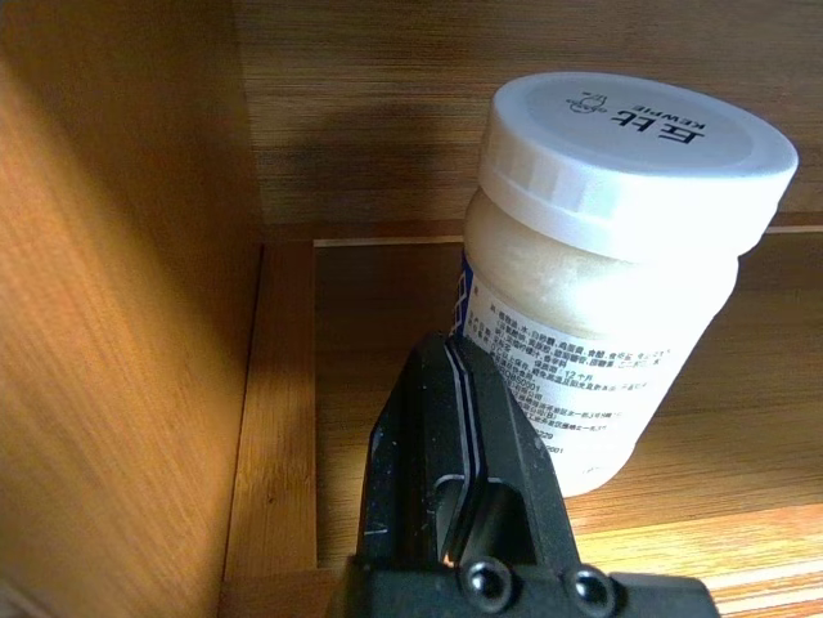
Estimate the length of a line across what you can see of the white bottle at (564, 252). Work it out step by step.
Actual size ≈ 4.8 cm
Edges: (472, 202), (703, 329)
Size in the image = √((703 - 472)² + (329 - 202)²) = 264 px
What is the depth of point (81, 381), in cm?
6.1
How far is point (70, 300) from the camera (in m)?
0.057
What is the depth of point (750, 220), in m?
0.077
